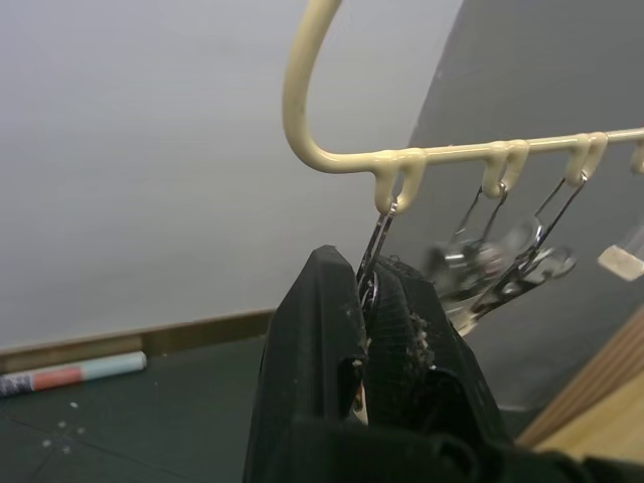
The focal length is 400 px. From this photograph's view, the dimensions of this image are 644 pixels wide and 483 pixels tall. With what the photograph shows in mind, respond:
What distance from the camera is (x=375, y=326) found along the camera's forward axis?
80 mm

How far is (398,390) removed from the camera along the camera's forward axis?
6.7 cm

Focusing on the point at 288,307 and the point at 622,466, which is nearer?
the point at 622,466

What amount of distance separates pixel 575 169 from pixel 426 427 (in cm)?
13.7

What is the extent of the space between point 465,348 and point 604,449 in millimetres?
385

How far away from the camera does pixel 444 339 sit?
67 mm

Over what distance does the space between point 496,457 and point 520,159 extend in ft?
0.33

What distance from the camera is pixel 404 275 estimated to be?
8.4 centimetres

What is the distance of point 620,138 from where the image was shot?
0.16 metres

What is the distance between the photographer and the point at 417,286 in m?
0.08

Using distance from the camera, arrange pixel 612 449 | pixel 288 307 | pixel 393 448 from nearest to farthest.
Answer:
1. pixel 393 448
2. pixel 288 307
3. pixel 612 449

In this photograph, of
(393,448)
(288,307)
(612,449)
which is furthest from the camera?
(612,449)

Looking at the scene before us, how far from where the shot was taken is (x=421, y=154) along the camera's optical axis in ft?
0.33

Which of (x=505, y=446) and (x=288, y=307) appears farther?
(x=288, y=307)

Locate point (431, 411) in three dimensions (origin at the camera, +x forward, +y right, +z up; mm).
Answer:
(64, 18, -28)

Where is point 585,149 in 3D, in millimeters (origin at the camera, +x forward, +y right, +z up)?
(145, 98, 34)

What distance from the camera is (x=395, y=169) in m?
0.10

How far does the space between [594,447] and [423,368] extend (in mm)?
389

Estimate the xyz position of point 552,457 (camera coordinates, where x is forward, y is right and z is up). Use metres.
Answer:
(0.053, 0.031, -0.029)

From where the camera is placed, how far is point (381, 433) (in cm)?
4.9

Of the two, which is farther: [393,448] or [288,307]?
[288,307]

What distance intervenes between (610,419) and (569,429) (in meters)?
0.04
